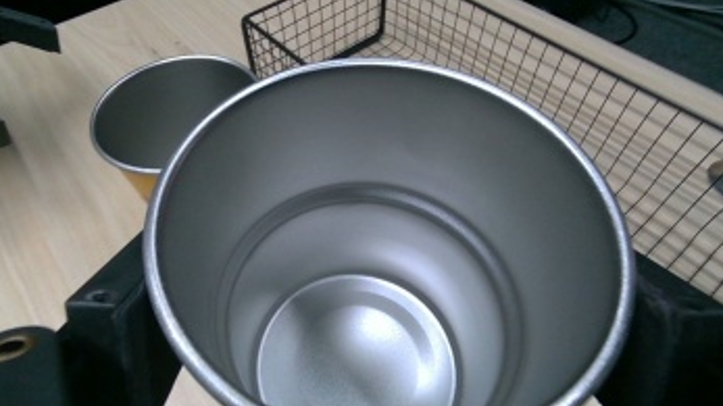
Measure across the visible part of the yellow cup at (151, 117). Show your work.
Real size ≈ 7.7 cm
Edges: (111, 163), (207, 56)
Size in pixels = √((207 − 111)² + (163 − 56)²) = 144 px
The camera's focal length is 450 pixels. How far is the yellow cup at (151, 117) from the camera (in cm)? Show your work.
Depth = focal length × real size ÷ size in pixels = 450 × 7.7 ÷ 144 = 24.1 cm
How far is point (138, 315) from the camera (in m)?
0.07
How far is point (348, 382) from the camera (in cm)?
10.9
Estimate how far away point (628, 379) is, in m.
0.07
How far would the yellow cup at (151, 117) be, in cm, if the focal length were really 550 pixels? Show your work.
Depth = focal length × real size ÷ size in pixels = 550 × 7.7 ÷ 144 = 29.4 cm
